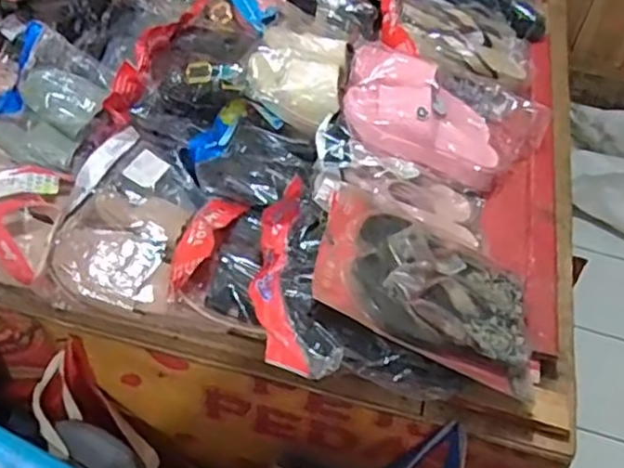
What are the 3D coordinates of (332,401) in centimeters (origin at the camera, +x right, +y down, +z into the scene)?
(2.5, 20.2, 80.5)

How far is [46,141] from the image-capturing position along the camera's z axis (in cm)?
92.1

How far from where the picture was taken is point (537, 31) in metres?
1.284

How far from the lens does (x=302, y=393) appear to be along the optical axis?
2.665 feet

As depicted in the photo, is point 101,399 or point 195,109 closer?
point 101,399

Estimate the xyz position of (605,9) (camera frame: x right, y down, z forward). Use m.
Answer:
(0.993, -0.757, 2.268)

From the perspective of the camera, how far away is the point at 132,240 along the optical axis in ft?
2.563

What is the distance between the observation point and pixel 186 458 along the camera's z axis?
2.996ft

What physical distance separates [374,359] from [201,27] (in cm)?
65.1

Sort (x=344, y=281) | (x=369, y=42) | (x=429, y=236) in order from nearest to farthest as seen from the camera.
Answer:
1. (x=344, y=281)
2. (x=429, y=236)
3. (x=369, y=42)

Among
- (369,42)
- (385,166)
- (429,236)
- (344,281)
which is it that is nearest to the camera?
(344,281)

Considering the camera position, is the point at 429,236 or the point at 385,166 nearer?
the point at 429,236

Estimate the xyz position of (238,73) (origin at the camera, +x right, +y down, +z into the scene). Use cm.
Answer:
(-10.8, -23.4, 97.1)

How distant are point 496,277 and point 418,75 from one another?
34.5 cm

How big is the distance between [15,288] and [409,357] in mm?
459

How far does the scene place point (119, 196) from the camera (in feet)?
2.673

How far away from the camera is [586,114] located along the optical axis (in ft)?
6.950

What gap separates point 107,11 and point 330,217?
577 millimetres

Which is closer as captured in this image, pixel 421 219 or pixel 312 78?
pixel 421 219

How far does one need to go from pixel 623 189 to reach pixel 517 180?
97.1 centimetres

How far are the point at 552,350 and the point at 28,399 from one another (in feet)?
2.235

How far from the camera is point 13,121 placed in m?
0.932

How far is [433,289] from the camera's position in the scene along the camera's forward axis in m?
0.780
